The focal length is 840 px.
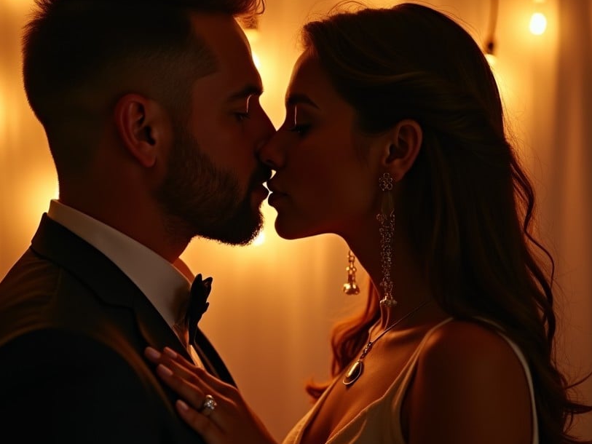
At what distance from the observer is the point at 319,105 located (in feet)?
5.05

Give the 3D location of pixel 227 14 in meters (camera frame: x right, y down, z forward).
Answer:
(-0.12, -0.38, 1.52)

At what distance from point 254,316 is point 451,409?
100 cm

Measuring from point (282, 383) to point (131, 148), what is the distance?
3.44 ft

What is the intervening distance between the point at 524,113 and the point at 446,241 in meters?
0.96

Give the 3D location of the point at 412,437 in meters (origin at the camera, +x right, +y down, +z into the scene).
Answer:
(0.18, 0.33, 1.30)

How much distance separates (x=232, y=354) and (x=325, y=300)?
0.92 feet

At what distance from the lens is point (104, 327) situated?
1123 mm

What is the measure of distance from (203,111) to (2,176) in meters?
0.93

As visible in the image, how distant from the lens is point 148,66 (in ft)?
4.49

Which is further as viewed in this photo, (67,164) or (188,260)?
(188,260)

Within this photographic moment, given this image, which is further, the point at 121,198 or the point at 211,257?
the point at 211,257

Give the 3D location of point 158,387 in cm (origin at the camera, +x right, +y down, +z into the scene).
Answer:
(-19, 22, 113)

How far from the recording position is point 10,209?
6.95ft

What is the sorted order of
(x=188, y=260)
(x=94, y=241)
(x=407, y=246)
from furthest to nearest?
(x=188, y=260)
(x=407, y=246)
(x=94, y=241)

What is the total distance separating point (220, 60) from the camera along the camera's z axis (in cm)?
145

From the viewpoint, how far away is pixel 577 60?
229 centimetres

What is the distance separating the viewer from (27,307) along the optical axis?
112cm

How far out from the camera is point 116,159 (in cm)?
134

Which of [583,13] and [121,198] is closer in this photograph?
[121,198]

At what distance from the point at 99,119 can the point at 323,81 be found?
43 centimetres

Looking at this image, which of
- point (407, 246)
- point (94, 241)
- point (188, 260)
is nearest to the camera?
point (94, 241)

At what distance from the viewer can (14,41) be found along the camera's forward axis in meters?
2.14
